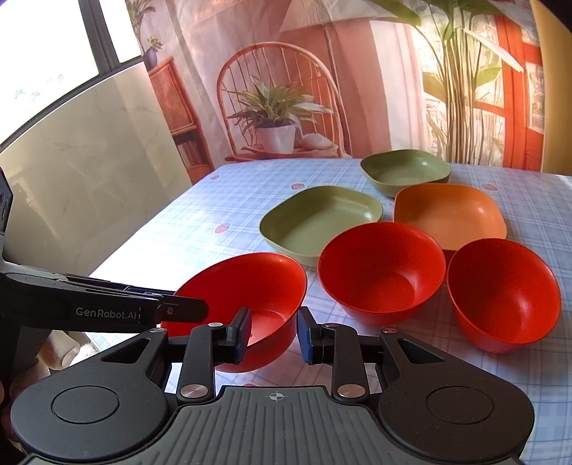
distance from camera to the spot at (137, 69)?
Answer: It's 34.5 inches away.
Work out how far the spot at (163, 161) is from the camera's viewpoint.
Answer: Roughly 44.1 inches.
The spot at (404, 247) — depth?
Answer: 9.8 inches.
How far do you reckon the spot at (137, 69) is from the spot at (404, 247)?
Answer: Just about 49.5 inches.
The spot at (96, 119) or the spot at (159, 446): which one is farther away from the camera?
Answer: The spot at (96, 119) is the farther one.
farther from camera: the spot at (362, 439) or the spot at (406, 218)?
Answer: The spot at (406, 218) is deeper.
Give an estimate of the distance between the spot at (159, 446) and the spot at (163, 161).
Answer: 50.0 inches or so.
